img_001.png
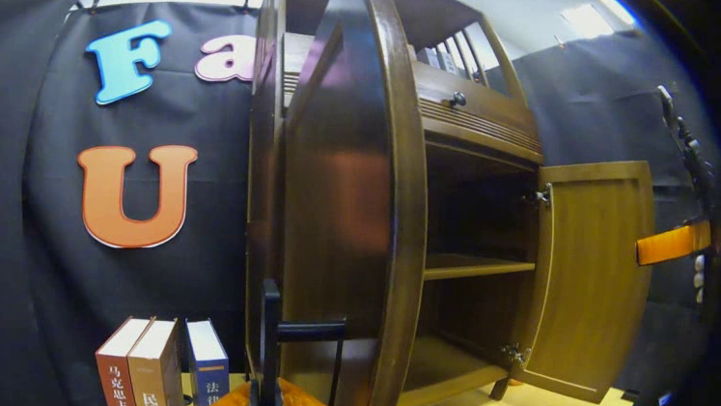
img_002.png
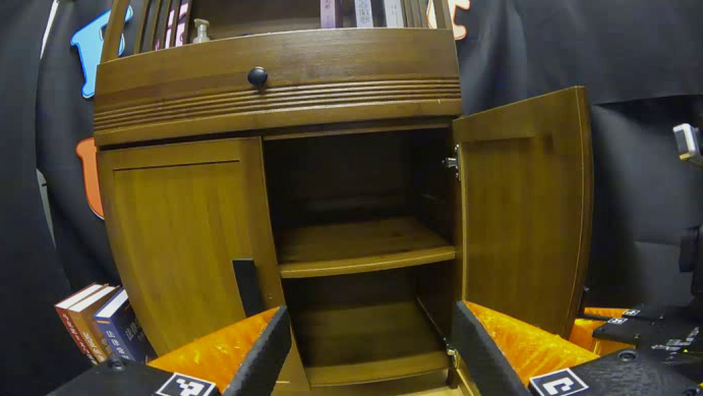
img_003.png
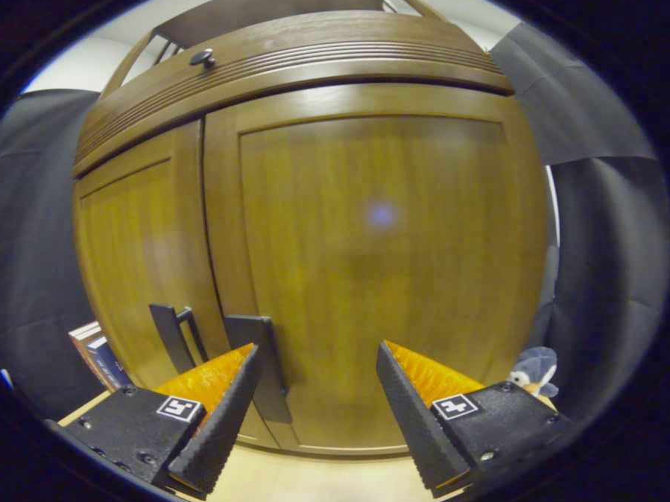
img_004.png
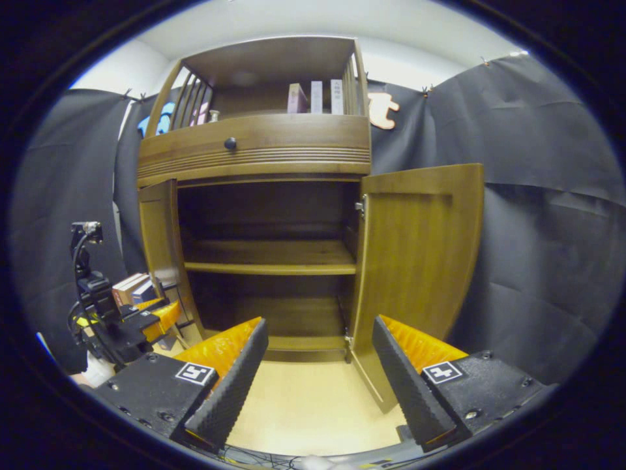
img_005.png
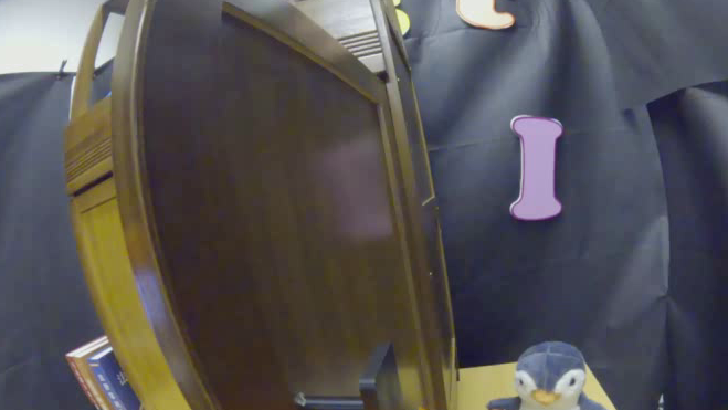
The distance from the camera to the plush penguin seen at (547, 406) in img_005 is 33.9 centimetres.
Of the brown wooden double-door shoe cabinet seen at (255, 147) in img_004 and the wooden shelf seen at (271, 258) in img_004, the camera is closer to the brown wooden double-door shoe cabinet.
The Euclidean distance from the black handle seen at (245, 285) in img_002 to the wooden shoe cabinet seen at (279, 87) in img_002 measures 29.2 centimetres.
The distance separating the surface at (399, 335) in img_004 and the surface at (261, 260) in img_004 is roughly 45.4 centimetres.
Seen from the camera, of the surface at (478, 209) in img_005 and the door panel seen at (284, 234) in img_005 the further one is the surface at (478, 209) in img_005.
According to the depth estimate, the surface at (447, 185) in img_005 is 85.4 centimetres from the camera.
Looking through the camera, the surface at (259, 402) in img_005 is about 11.3 centimetres away.
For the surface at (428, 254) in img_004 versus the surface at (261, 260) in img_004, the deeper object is the surface at (261, 260) in img_004.
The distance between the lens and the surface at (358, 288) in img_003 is 17.2 centimetres.
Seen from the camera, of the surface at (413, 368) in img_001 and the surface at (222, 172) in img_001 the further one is the surface at (222, 172) in img_001.
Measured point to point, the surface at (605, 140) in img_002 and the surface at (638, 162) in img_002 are 13.3 centimetres apart.
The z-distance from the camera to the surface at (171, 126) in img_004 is 45.9 centimetres.
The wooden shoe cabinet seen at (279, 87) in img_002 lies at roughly 38.0 centimetres from the camera.
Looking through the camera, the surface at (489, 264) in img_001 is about 51.6 centimetres away.
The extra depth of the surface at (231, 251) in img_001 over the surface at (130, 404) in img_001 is 49.5 centimetres.
